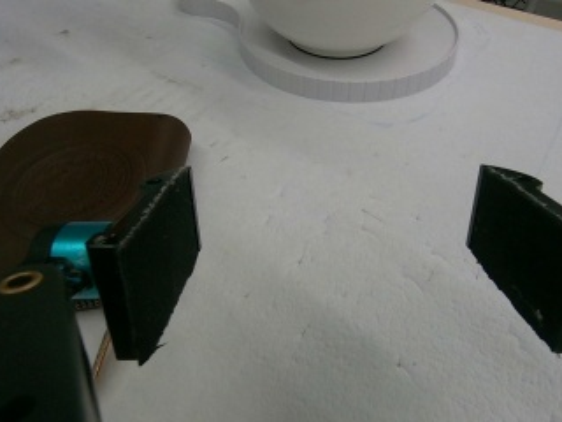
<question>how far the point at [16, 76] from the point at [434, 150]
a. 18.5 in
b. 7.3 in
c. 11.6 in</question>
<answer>c.</answer>
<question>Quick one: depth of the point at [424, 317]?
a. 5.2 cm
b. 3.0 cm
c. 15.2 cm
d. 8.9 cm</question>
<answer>c.</answer>
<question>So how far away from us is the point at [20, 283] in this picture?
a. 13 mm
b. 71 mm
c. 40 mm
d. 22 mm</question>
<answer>b.</answer>
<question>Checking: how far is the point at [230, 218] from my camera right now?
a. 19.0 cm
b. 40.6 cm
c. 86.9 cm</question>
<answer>a.</answer>
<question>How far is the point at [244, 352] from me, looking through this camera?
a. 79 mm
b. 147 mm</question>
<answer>b.</answer>
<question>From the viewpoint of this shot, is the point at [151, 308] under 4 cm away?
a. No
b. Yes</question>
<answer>a.</answer>
